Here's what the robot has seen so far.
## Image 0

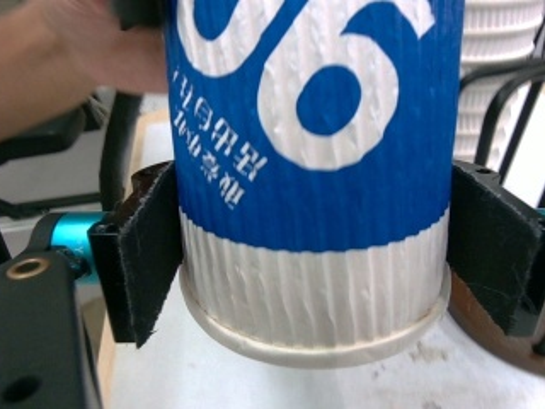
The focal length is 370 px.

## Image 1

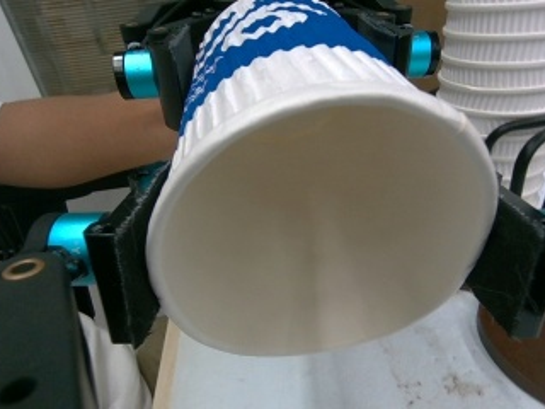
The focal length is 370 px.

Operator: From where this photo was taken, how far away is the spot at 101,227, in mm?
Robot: 76
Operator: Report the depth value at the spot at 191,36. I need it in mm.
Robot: 148
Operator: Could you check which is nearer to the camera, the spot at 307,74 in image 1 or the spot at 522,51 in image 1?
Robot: spot at 307,74 in image 1
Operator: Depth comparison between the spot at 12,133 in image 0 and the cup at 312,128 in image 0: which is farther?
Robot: spot at 12,133 in image 0
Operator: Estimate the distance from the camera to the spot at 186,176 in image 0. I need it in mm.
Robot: 84
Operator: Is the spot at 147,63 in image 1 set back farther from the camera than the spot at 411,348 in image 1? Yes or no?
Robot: no
